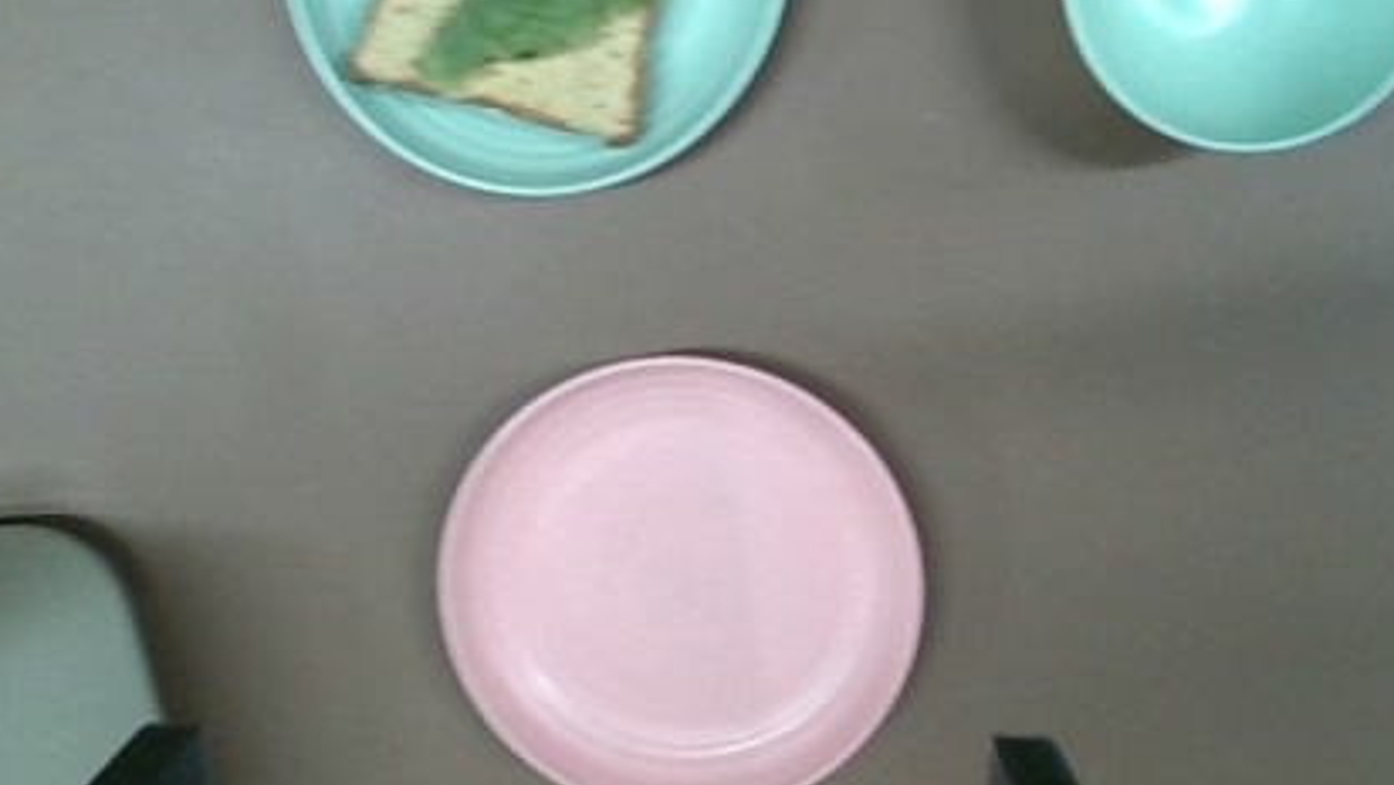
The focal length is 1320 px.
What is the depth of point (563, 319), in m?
0.55
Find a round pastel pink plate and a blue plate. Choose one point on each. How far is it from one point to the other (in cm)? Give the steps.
Round pastel pink plate: pixel (678, 549), depth ~ 56.0 cm
Blue plate: pixel (715, 35), depth ~ 52.3 cm
Offset across the image ~ 21.2 cm
Depth offset = 56.0 - 52.3 = 3.7 cm
Distance = sqrt(offset across the image**2 + depth offset**2) = sqrt(21.2**2 + 3.7**2) = 21.5 cm
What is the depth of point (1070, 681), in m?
0.56
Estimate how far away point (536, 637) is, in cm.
56.6
